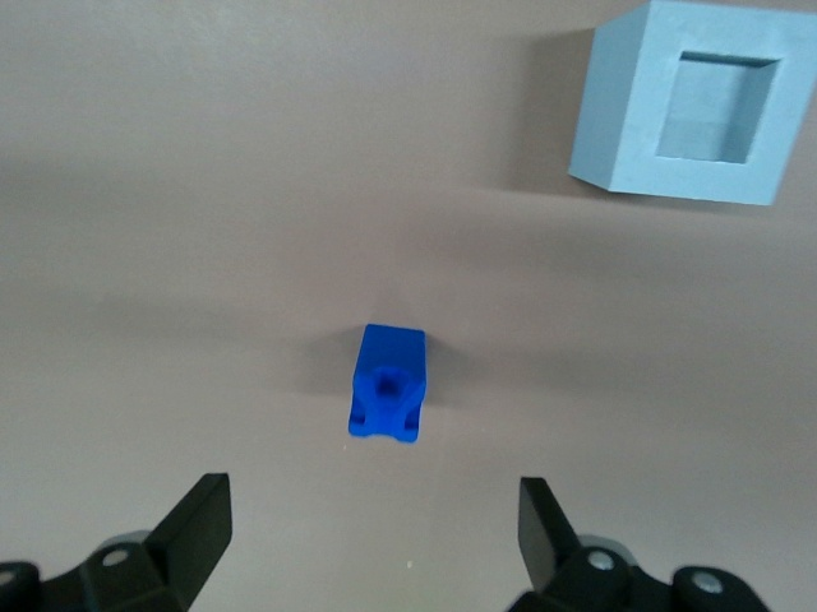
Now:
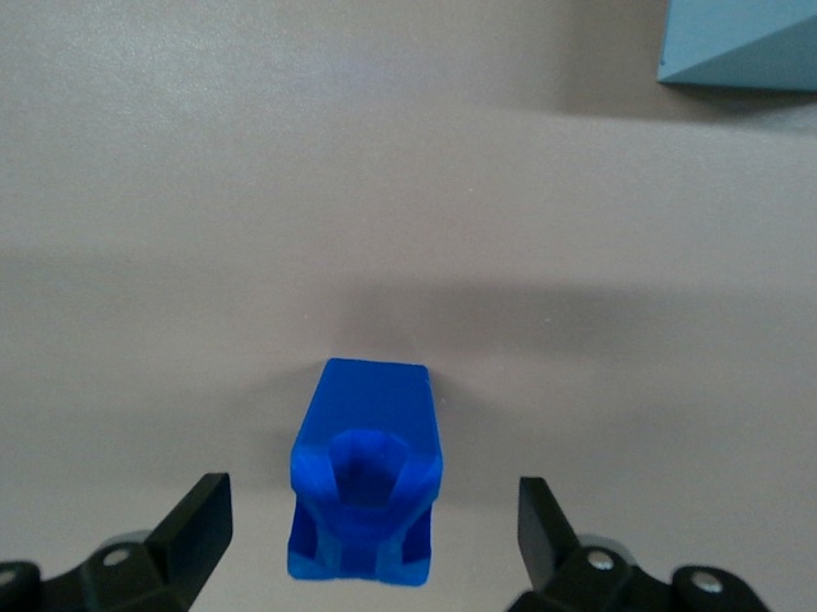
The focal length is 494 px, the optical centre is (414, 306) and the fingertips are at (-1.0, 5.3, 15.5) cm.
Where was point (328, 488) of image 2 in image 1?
[371, 392]
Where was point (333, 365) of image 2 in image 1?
[370, 328]
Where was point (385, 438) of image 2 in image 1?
[398, 371]
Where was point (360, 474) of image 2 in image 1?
[386, 387]
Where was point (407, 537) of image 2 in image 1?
[407, 417]
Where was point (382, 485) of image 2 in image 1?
[396, 393]
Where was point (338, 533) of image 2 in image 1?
[375, 412]
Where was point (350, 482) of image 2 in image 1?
[381, 390]
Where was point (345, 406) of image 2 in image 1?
[377, 353]
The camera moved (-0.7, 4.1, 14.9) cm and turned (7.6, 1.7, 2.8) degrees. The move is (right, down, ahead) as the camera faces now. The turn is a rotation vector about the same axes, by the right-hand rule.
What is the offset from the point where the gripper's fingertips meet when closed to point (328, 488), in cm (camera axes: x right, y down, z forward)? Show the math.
In image 1: (371, 392)
Lens distortion: small
Corrected for the turn = (371, 392) rotated by (-7.6, -1.7, -2.8) degrees = (361, 464)
Shift in x = 361 - 328 = 33 px
Pixels from centre = 361 - 414 = -53 px
Depth = (focal length · move right - pixels from centre · move ahead) / shift = (494 · (-0.7) - (-53) · 14.9) / 33 = (-345.8 - (-789.7)) / 33 = 443.9 / 33 = 13.5 cm
Right of the camera = (x - centre x) · depth / focal length = (328 - 414) · 13.5 / 494 = -2.4 cm
Down from the camera = (y - centre y) · depth / focal length = (488 - 306) · 13.5 / 494 = 5.0 cm
From the fingertips = (right, down, depth) - fingertips = (-2.4, 5.0, 13.5) - (-1.0, 5.3, 15.5) = (-1.4, -0.3, -2.0) cm
Between the fingers? yes
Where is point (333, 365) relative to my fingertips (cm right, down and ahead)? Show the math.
In image 1: (370, 328)
Lens distortion: small
Corrected for the turn = (370, 328) rotated by (-7.6, -1.7, -2.8) degrees = (357, 397)
Shift in y = 397 - 365 = 32 px
Pixels from centre = 397 - 306 = 91 px
Depth = (focal length · move down - pixels from centre · move ahead) / shift = (494 · 4.1 - 91 · 14.9) / 32 = (2025.4 - 1355.9) / 32 = 669.5 / 32 = 20.9 cm
Right of the camera = (x - centre x) · depth / focal length = (333 - 414) · 20.9 / 494 = -3.4 cm
Down from the camera = (y - centre y) · depth / focal length = (365 - 306) · 20.9 / 494 = 2.5 cm
From the fingertips = (right, down, depth) - fingertips = (-3.4, 2.5, 20.9) - (-1.0, 5.3, 15.5) = (-2.4, -2.8, 5.4) cm
Between the fingers? no
